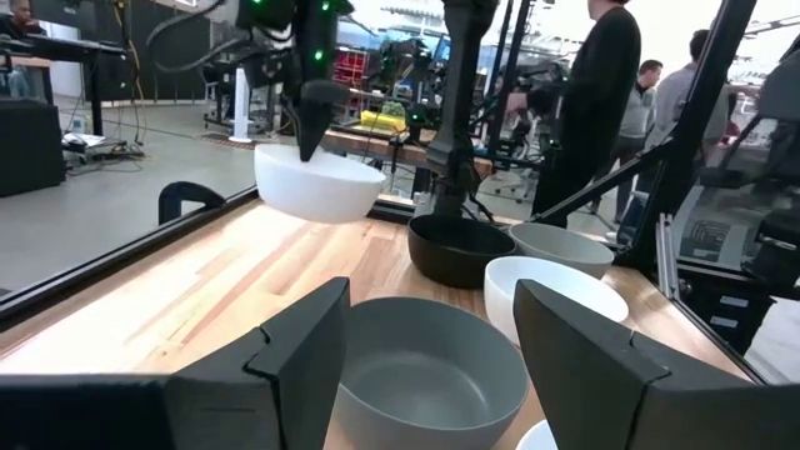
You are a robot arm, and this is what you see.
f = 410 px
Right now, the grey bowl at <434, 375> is 299 millimetres from the gripper tips.
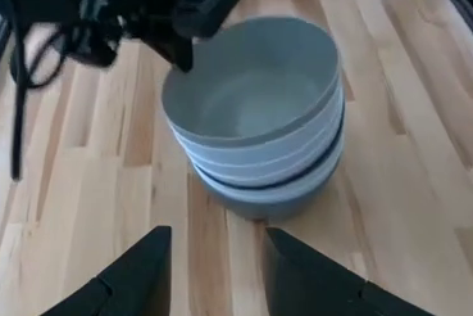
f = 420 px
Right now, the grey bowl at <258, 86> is 331 millimetres from the gripper tips.
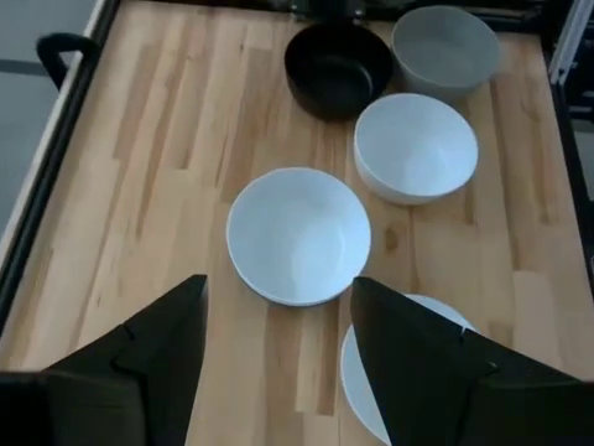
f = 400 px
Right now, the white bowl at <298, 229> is 403 millimetres from the gripper tips.
